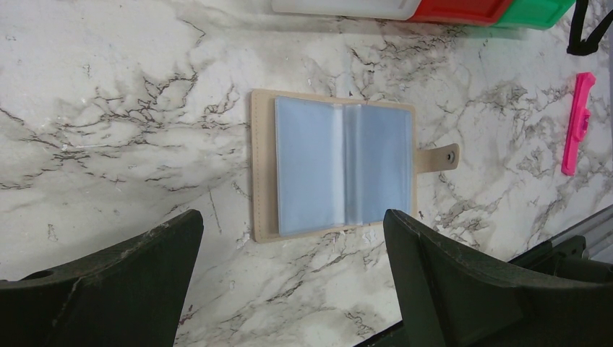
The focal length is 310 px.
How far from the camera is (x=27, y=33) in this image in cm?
15.2

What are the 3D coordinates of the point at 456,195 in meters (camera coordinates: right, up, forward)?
(0.155, -0.019, 0.328)

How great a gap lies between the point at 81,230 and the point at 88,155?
40 millimetres

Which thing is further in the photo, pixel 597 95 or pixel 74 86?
pixel 597 95

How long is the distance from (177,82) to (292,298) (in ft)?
0.546

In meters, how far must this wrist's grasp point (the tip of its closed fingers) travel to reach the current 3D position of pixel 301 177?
0.082

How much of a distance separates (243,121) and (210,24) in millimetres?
63

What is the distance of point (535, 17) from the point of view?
13.10 inches

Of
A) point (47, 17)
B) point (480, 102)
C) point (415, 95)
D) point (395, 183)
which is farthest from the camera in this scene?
point (480, 102)

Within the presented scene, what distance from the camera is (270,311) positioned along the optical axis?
22.2 cm

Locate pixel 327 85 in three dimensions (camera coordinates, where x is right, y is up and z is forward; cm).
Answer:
(1.4, 7.1, 24.4)

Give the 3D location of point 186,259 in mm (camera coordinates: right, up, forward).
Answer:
(-51, -34, 128)

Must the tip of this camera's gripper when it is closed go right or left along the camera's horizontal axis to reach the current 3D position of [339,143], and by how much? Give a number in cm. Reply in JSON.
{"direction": "right", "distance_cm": 3.0}

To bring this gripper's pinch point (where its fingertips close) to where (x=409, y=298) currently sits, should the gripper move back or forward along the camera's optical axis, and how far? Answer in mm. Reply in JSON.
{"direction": "back", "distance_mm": 34}

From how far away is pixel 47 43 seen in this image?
0.156m

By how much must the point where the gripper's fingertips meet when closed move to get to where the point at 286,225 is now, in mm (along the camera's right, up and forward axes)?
(-9, -15, 72)

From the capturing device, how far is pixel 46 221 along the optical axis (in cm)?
15.7

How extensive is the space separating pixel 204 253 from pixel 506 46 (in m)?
0.407

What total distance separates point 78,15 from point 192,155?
0.092m

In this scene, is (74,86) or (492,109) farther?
(492,109)

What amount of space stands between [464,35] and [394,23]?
105mm

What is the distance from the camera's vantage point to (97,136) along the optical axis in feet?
0.549

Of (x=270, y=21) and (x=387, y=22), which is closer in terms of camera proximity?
(x=270, y=21)

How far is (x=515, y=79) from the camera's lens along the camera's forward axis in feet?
1.269

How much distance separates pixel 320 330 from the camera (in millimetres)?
244

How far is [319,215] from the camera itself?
0.235 meters

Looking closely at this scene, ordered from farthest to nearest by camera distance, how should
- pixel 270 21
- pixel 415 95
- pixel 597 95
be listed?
pixel 597 95, pixel 415 95, pixel 270 21
